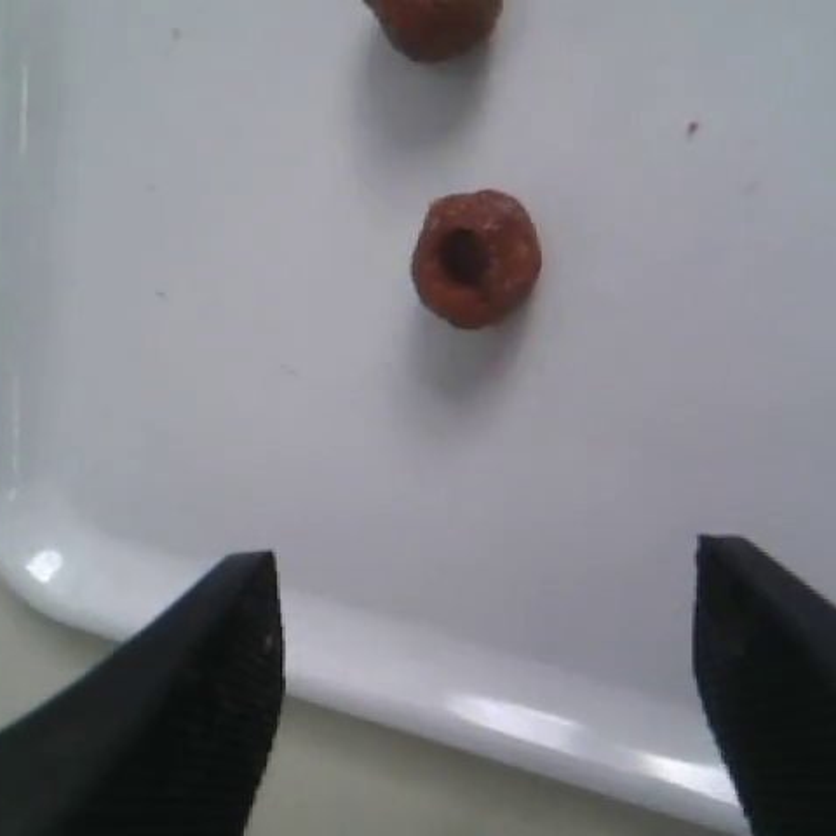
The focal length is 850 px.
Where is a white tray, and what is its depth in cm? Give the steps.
Location: (772, 347)
Edge pixels: (498, 40), (498, 756)
Apparent size = 756 − 40 = 716 px
Actual size ≈ 14.7 cm
Distance from the camera = focal length × actual size / apparent size = 850 × 14.7 / 716 = 17.5 cm
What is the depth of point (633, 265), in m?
0.162
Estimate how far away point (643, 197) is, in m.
0.159
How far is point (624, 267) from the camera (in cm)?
16.3
